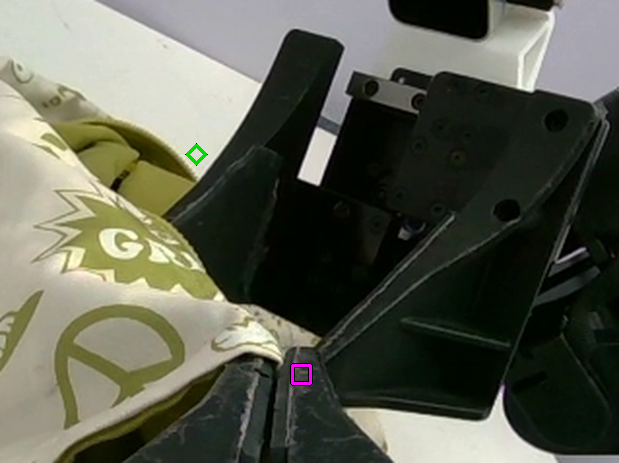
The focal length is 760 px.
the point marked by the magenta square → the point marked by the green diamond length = 0.530 meters
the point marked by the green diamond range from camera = 0.639 meters
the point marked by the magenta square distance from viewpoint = 0.125 meters
